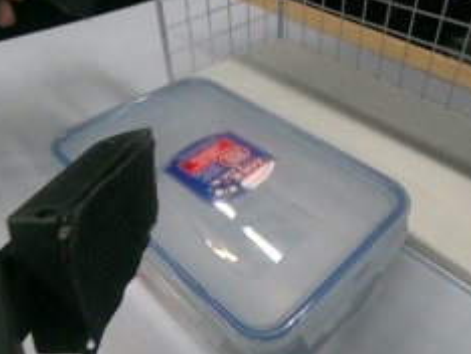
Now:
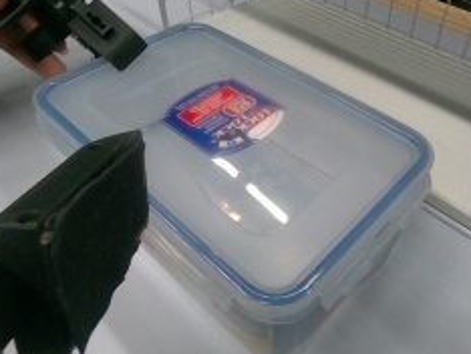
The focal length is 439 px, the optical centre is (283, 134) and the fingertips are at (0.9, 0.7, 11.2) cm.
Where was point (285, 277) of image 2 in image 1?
[272, 316]
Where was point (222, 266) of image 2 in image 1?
[215, 306]
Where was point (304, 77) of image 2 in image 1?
[295, 129]
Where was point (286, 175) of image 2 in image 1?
[276, 222]
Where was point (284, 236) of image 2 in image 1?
[273, 277]
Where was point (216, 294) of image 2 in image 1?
[209, 332]
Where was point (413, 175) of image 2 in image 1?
[392, 221]
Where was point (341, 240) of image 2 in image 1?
[324, 281]
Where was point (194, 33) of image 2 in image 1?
[195, 87]
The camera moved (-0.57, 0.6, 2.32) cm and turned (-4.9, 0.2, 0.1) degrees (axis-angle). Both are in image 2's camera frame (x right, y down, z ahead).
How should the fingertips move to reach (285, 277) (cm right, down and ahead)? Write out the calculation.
Match in image 1: (272, 316)
Lens distortion: small
Corrected for the turn = (272, 316) rotated by (4.9, -0.2, -0.1) degrees = (271, 273)
Disparity in x = 271 - 285 = -14 px
Pixels from centre = 271 - 283 = -12 px
Depth = (focal length · move right - pixels from centre · move ahead) / disparity = (439 · (-0.57) - (-12) · 2.32) / (-14) = (-250.23 - (-27.84)) / (-14) = -222.39 / (-14) = 15.9 cm
Right of the camera = (x - centre x) · depth / focal length = (285 - 283) · 15.9 / 439 = 0.1 cm
Down from the camera = (y - centre y) · depth / focal length = (277 - 134) · 15.9 / 439 = 5.2 cm
Offset = (right, down, depth) - fingertips = (0.1, 5.2, 15.9) - (0.9, 0.7, 11.2) = (-0.8, 4.5, 4.7) cm
Between the fingers? no
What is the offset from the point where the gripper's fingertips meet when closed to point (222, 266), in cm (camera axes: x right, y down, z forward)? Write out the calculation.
Match in image 1: (215, 306)
Lens distortion: small
Corrected for the turn = (215, 306) rotated by (4.9, -0.2, -0.1) degrees = (216, 264)
Disparity in x = 216 - 222 = -6 px, too small to triangulate
Depth ≈ 15.9 cm
Right of the camera = (x - centre x) · depth / focal length = (222 - 283) · 15.9 / 439 = -2.2 cm
Down from the camera = (y - centre y) · depth / focal length = (266 - 134) · 15.9 / 439 = 4.8 cm
Offset = (right, down, depth) - fingertips = (-2.2, 4.8, 15.9) - (0.9, 0.7, 11.2) = (-3.1, 4.1, 4.7) cm
Between the fingers? no
